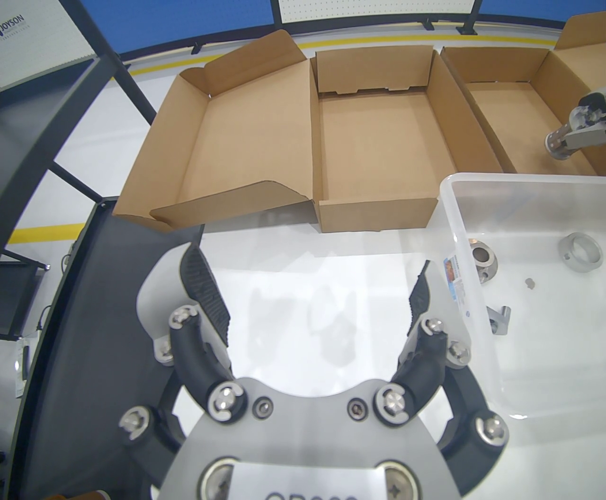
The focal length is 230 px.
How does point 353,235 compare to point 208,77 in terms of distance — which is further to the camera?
point 208,77

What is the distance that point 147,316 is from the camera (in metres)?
0.08

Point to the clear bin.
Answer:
[455, 227]

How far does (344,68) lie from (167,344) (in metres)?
0.47

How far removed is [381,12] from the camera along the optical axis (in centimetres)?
131.5

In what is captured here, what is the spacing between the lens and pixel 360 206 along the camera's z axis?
0.25 metres

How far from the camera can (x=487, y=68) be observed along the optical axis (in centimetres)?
37.7

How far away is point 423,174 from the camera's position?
0.32 meters

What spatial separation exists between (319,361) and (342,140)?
32.4 centimetres

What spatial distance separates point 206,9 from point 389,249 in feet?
6.22

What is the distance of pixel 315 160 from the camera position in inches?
11.44

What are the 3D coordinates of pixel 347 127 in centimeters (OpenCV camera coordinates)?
(8.2, -20.8, 37.4)

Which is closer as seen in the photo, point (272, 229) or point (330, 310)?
point (330, 310)

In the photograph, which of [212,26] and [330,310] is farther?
[212,26]

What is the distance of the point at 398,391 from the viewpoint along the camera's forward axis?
60mm

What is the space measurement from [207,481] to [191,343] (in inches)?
1.46

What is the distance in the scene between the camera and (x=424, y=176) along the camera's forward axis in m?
0.32

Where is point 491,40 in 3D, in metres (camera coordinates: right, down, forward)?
(1.228, -1.346, 1.263)
